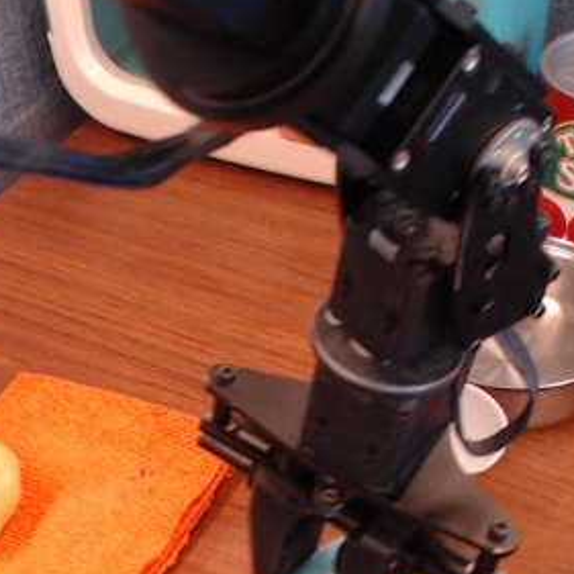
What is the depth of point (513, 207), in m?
0.273
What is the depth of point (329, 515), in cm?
36.7
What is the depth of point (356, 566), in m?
0.359
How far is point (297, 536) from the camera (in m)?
0.386
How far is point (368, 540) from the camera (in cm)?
35.1
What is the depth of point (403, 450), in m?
0.336
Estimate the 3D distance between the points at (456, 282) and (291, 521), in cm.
11.6
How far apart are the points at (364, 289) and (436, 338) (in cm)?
2.2
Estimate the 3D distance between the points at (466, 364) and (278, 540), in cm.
7.8
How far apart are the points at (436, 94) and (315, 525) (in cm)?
19.0
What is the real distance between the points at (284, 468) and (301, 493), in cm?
1.0
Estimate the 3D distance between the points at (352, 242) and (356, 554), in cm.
9.8
